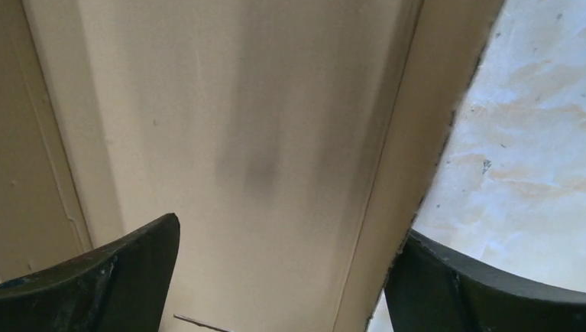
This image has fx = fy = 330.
depth separation the spot at pixel (244, 158) to the spot at pixel (252, 302): 5.3 cm
depth separation the spot at pixel (556, 125) to the spot at pixel (348, 213): 4.0 cm
depth separation the spot at pixel (23, 307) to the spot at pixel (17, 22): 9.7 cm
the spot at pixel (348, 213) distance from the spot at pixel (244, 158): 6.1 cm
measured depth of the spot at pixel (406, 285): 11.0 cm
